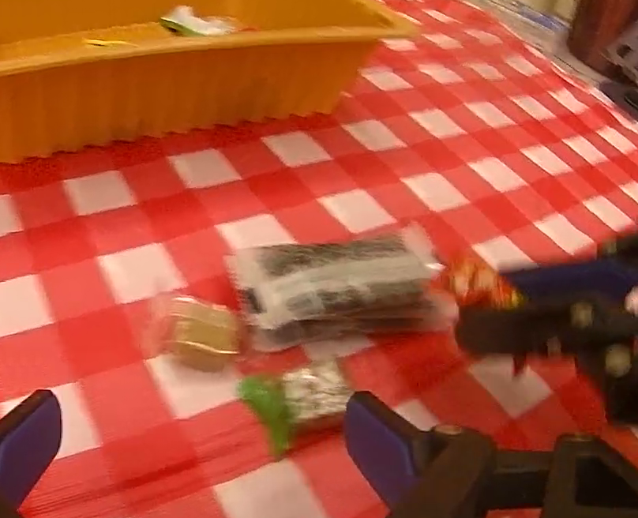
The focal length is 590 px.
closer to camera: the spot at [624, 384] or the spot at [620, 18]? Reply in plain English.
In the comparison between the spot at [624, 384] and the spot at [620, 18], the closer to the camera is the spot at [624, 384].
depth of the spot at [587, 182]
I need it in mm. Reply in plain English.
Measured from the camera, the spot at [587, 182] is 361 mm away.
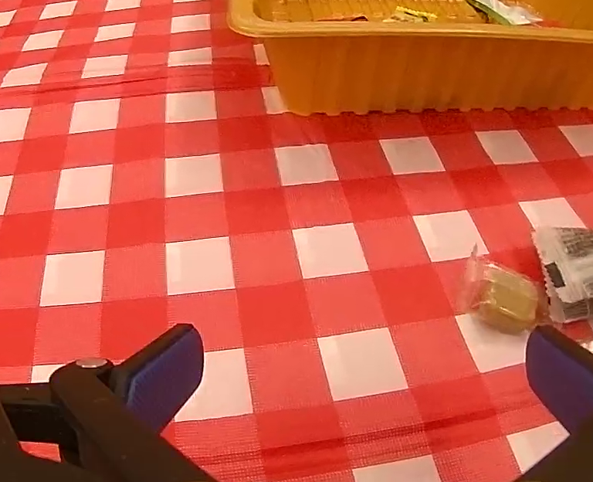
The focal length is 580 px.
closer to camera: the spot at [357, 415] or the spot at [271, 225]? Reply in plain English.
In the comparison between the spot at [357, 415] and the spot at [271, 225], the closer to the camera is the spot at [357, 415].
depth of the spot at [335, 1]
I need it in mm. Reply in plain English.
Measured from the camera, the spot at [335, 1] is 406 mm away.
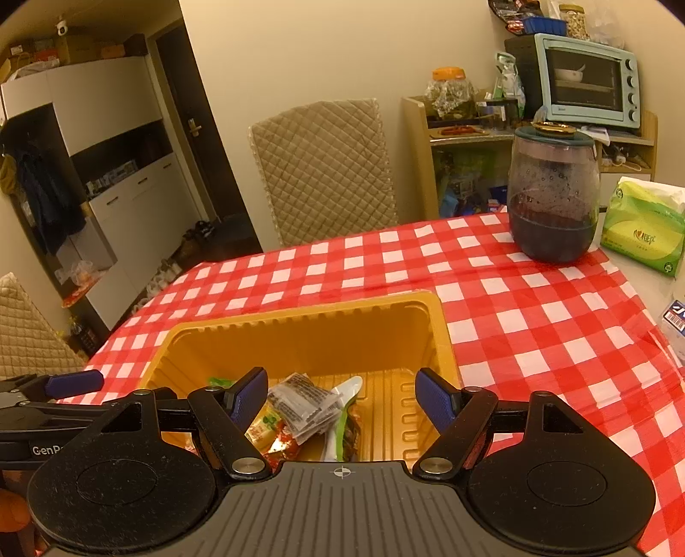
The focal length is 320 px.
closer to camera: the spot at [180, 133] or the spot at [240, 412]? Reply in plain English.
In the comparison between the spot at [180, 133] and the spot at [240, 412], the closer to the camera is the spot at [240, 412].
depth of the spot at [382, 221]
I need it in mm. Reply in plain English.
Measured from the camera, the spot at [382, 221] is 1057 mm away.
